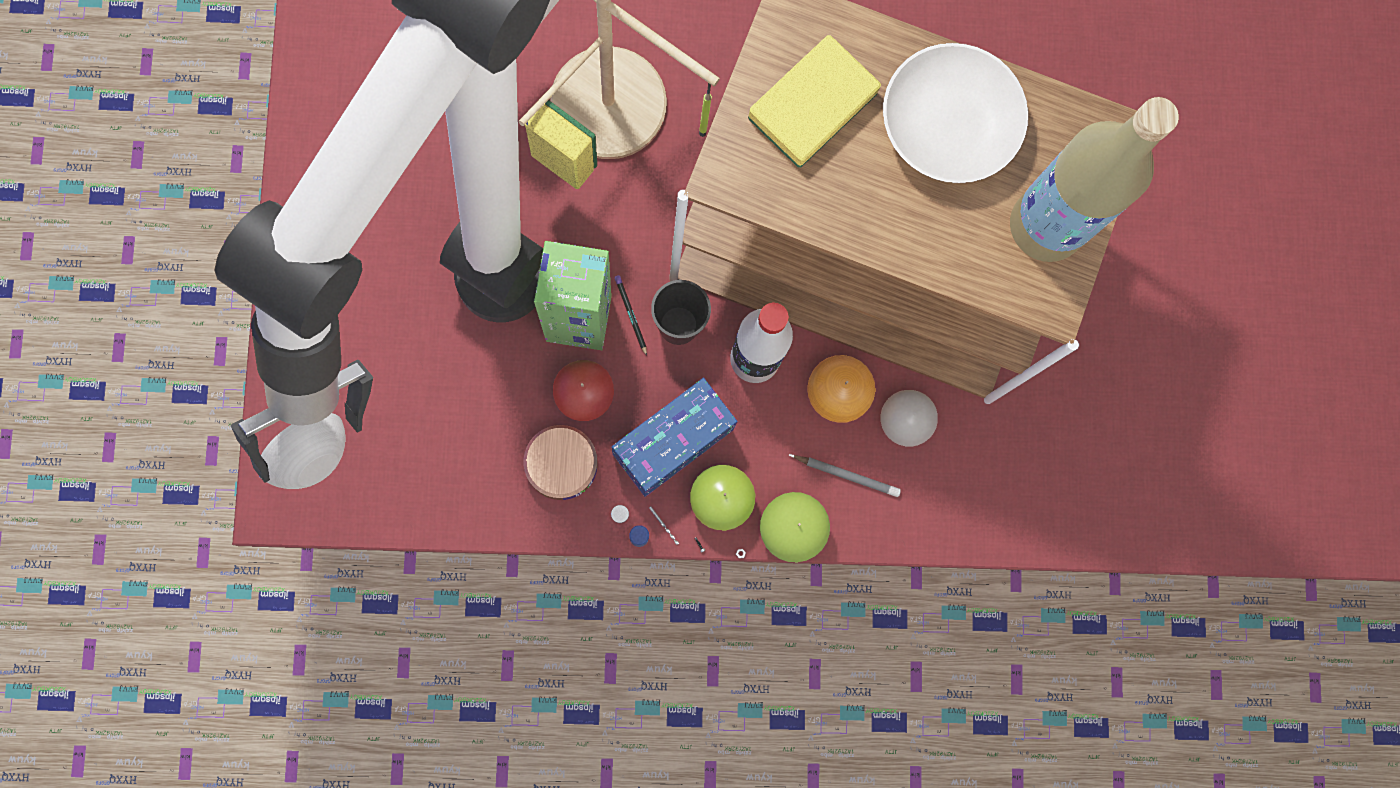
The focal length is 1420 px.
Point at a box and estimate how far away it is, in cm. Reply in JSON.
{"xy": [674, 437], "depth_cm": 161.1}
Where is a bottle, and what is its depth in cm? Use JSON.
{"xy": [1090, 182], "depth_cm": 119.8}
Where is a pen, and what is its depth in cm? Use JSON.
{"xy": [631, 313], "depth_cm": 170.2}
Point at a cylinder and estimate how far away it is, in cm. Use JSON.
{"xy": [639, 536], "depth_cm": 162.8}
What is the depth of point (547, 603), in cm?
238.8
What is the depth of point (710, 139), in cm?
139.8
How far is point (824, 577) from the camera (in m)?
2.42
